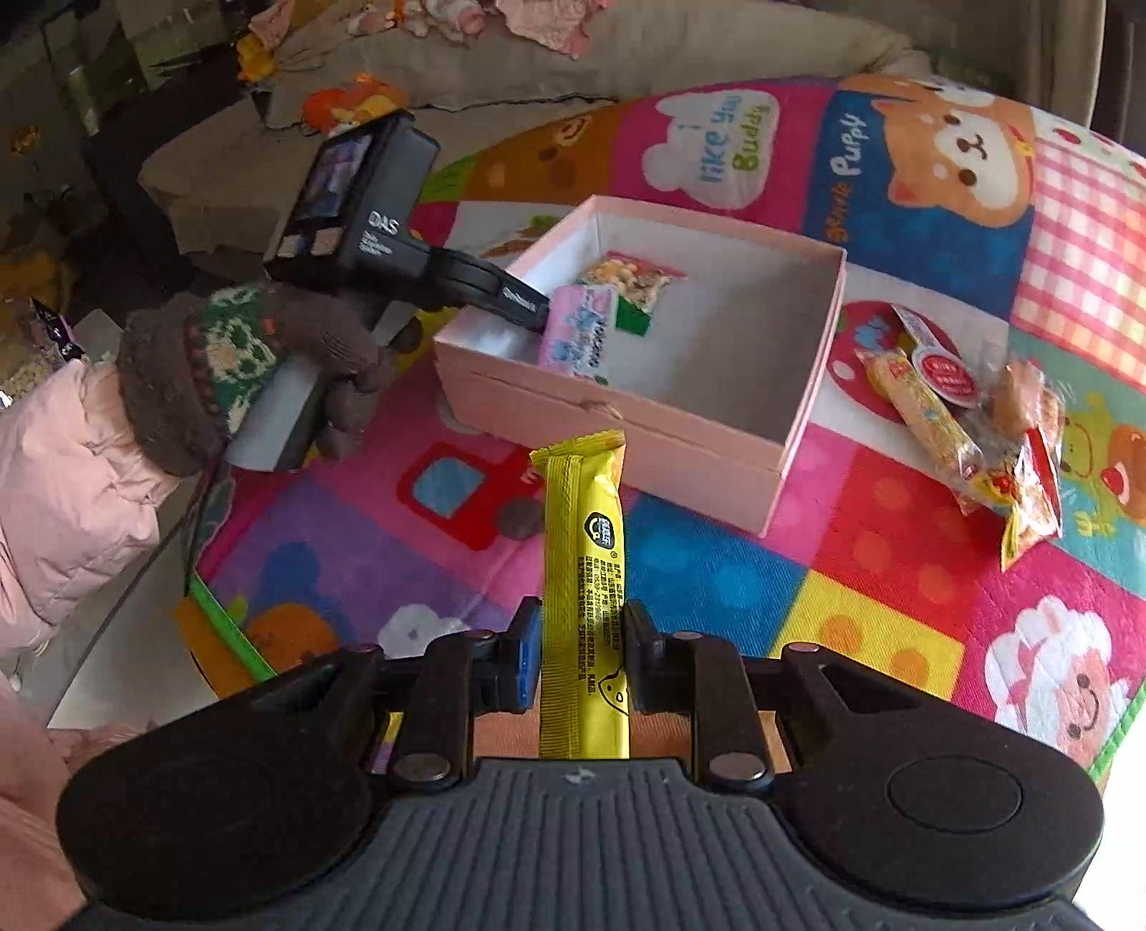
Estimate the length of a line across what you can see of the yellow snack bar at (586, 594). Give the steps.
True size: about 2.0 cm
Edges: (543, 595), (624, 594)
Apparent size = sqrt((624 - 543)^2 + (595 - 594)^2) = 81 px
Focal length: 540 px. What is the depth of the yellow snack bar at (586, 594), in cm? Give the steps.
Distance = focal length * true size / apparent size = 540 * 2.0 / 81 = 13.3 cm
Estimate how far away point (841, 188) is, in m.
0.360
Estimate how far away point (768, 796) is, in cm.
5.3
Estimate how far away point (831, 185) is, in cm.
36.4
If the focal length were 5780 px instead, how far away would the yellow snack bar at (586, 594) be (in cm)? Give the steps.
Distance = focal length * true size / apparent size = 5780 * 2.0 / 81 = 142.7 cm
